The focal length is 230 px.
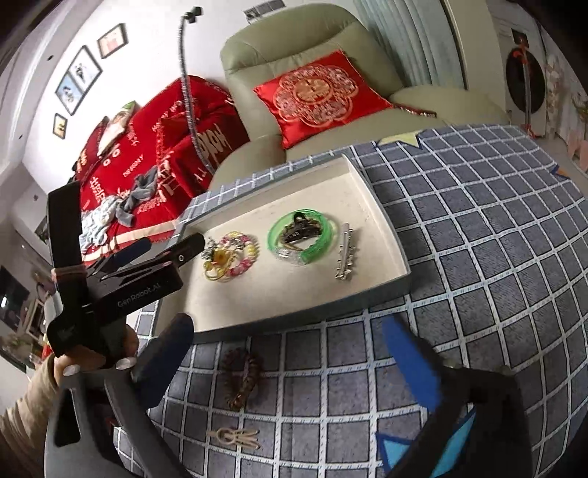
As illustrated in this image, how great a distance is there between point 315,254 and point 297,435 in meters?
0.180

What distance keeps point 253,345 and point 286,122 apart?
0.745 m

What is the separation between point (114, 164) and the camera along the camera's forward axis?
1.370 meters

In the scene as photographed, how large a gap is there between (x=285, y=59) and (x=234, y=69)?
0.808 feet

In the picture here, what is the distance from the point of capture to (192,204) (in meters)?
0.490

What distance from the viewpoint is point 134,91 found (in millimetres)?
1154

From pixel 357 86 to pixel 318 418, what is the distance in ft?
2.944

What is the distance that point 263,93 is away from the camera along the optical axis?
0.765 metres

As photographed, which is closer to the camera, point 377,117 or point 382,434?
point 382,434

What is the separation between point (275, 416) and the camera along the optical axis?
15.8cm

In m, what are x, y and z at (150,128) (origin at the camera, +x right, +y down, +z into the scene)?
(-0.961, -0.856, 1.195)

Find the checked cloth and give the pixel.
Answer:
(495, 220)

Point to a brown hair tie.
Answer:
[242, 378]

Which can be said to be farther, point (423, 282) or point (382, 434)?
point (423, 282)

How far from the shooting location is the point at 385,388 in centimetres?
13.9

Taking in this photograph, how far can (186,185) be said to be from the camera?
2.624 feet

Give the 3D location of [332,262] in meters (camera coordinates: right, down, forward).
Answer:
(0.046, 0.012, 0.231)

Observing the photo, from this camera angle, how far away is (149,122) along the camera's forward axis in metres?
1.172

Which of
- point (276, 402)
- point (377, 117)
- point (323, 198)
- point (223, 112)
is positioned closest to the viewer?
point (276, 402)
